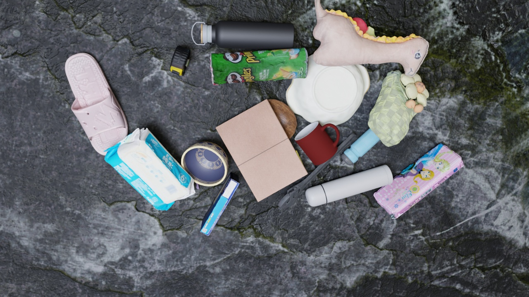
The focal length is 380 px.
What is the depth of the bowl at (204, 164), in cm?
91.2
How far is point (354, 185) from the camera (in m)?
0.956
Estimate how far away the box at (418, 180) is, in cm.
100.8
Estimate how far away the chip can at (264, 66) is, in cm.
87.4
